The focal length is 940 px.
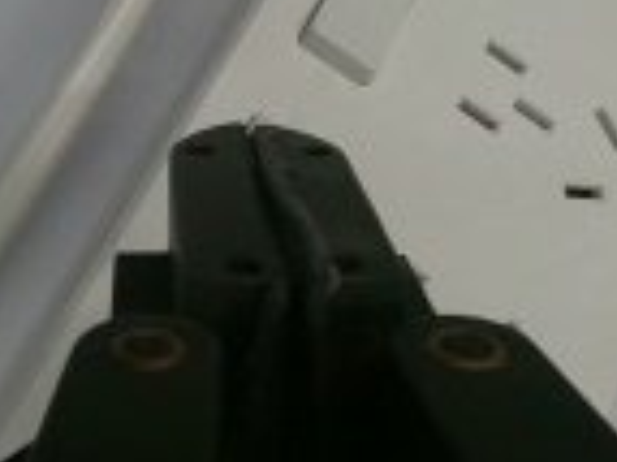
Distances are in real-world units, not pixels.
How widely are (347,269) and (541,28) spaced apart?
10.6 centimetres

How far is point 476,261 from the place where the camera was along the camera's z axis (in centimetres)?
15.7

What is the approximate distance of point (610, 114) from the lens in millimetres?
174

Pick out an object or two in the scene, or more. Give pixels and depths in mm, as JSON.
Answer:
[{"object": "white power strip", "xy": [541, 6], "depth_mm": 173}]

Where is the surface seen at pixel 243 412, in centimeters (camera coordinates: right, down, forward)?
(-0.6, 1.5, 8.1)

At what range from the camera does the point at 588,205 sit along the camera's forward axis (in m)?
0.17

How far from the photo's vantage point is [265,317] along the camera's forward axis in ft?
0.26

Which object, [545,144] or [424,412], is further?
[545,144]

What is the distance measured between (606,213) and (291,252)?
0.321ft

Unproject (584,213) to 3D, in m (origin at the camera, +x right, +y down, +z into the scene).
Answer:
(0.046, -0.003, 0.167)

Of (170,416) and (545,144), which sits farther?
(545,144)

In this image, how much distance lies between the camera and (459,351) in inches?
3.06

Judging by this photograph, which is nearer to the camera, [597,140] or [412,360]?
[412,360]

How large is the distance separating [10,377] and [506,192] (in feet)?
0.28

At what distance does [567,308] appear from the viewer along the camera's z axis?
16.2cm

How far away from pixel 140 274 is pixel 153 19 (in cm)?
9.3

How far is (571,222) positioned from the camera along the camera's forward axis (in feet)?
0.55

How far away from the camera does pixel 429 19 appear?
0.16m
